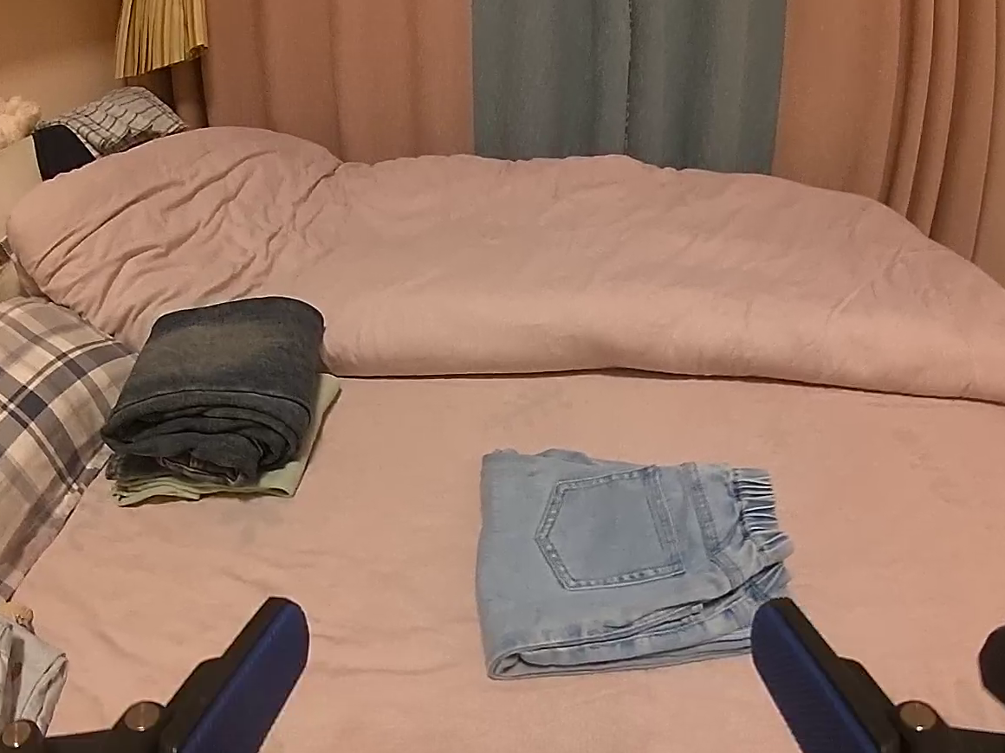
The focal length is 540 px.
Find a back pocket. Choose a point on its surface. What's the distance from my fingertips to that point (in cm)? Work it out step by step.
Where the fingertips would meet: at (531, 592), depth ≈ 13.1 cm
Back pocket: at (604, 532), depth ≈ 39.8 cm
Ahead = object depth - fingertip depth = 39.8 - 13.1 = 26.7 cm
Right of the fingertips ≈ 5.4 cm
Down from the fingertips ≈ 2.6 cm
Total distance = √(ahead² + right² + down²) = √(26.7² + 5.4² + 2.6²) = 27.4 cm
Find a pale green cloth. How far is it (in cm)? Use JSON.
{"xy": [282, 481], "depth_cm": 45.8}
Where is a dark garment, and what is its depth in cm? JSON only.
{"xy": [219, 391], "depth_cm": 41.6}
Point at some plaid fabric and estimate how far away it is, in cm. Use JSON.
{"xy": [132, 125], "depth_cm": 71.2}
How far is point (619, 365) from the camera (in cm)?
59.1
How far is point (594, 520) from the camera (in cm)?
40.6
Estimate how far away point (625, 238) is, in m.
0.75
